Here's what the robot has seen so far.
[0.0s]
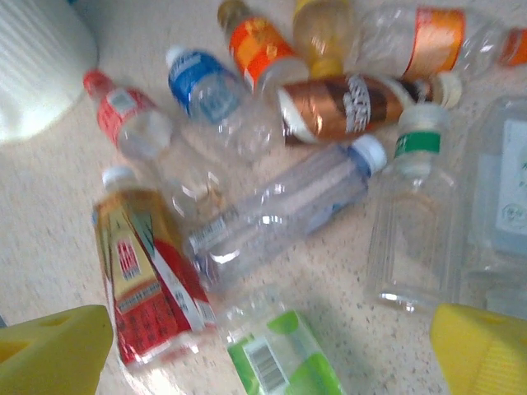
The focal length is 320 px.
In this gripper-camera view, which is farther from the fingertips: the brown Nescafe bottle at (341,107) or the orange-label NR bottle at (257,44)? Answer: The orange-label NR bottle
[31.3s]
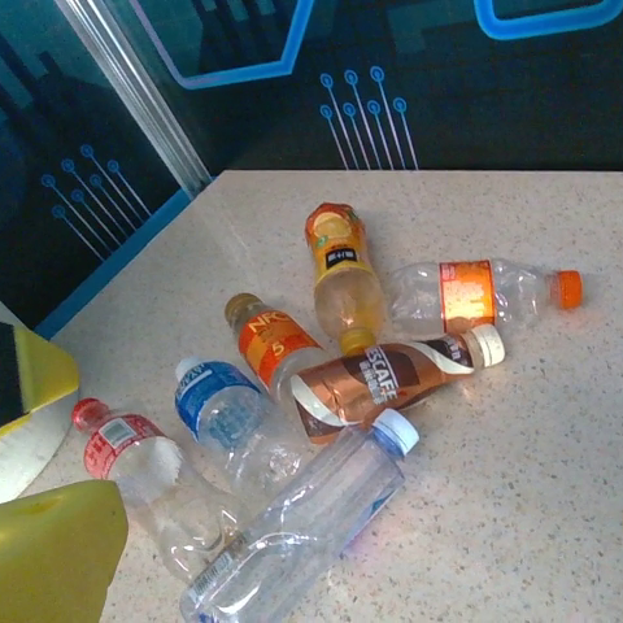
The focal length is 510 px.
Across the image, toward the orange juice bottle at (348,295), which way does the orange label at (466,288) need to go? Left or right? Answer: Left
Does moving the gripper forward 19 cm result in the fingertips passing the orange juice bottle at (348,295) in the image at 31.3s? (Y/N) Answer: N
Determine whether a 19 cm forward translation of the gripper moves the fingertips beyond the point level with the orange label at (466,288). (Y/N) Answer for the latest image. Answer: N
